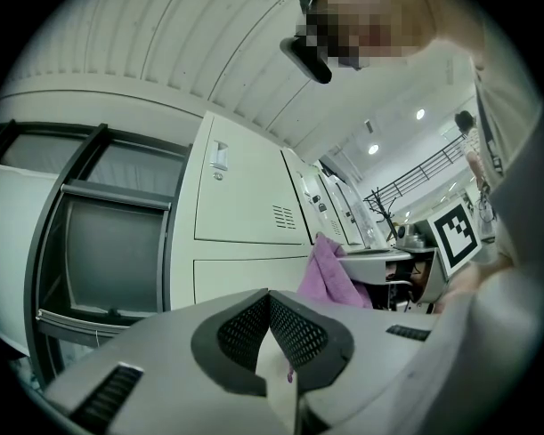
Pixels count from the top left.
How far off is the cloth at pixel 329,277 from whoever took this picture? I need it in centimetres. I'd estimate 13.9 cm.
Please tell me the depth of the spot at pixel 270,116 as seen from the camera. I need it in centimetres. I'd say 129.6 cm.
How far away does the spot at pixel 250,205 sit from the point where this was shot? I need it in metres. That's 0.284 m.
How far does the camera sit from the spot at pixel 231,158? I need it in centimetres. Approximately 31.6 cm.
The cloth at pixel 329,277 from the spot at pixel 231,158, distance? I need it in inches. My estimate is 12.9 in.
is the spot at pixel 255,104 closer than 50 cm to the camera no
